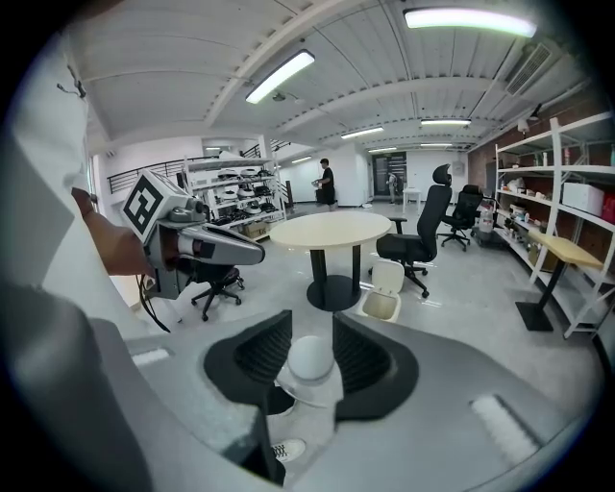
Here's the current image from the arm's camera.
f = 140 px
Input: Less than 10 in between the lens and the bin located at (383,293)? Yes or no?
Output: no
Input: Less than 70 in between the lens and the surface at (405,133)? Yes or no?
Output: no
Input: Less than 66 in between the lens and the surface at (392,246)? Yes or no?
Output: yes
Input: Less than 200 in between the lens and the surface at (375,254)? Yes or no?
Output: yes
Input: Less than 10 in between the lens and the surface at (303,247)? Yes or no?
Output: no
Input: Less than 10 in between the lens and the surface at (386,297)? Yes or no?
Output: no
